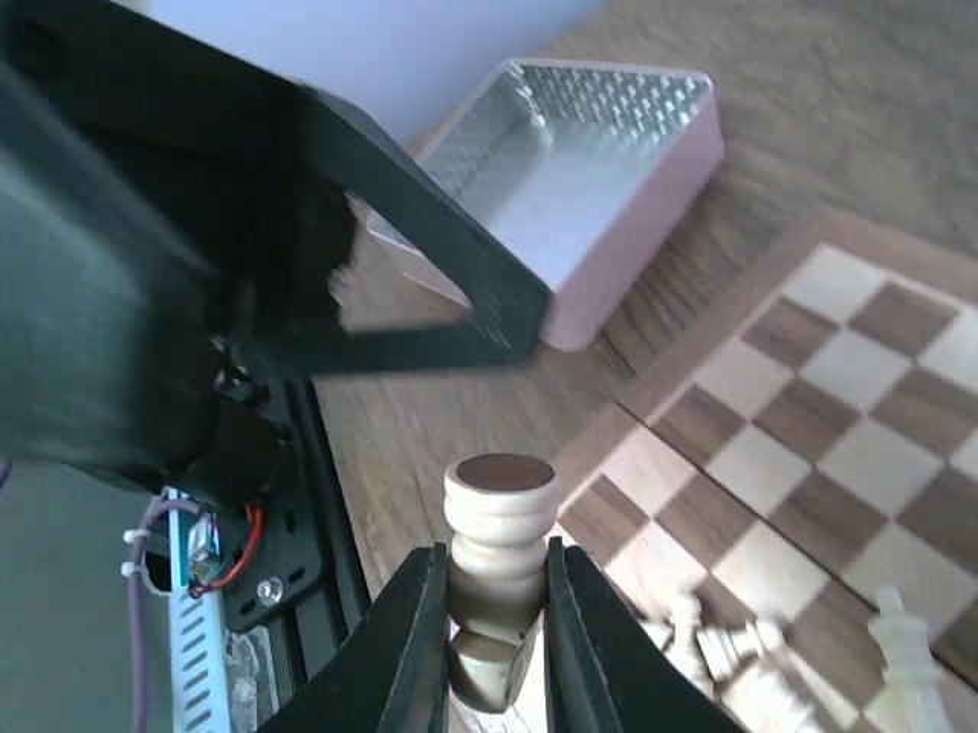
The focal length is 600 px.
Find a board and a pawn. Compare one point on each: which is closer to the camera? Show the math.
Board: at (786, 469), depth ≈ 23.6 cm
Pawn: at (725, 648), depth ≈ 20.5 cm
Comparison: 20.5 < 23.6
Closer: pawn
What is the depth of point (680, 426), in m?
0.264
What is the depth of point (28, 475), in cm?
51.3
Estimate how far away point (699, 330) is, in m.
0.285
